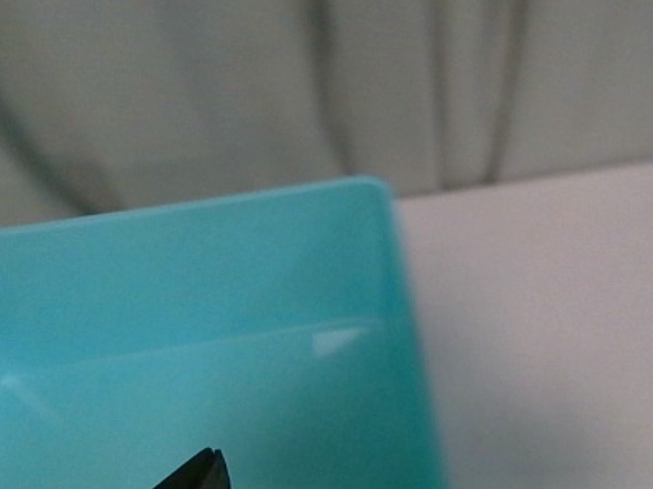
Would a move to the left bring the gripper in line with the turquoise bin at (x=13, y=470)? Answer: yes
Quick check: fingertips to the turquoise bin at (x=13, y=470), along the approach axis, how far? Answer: 0.173 meters
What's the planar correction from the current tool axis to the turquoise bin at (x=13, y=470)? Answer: left by 0.219 meters, then down by 0.167 meters
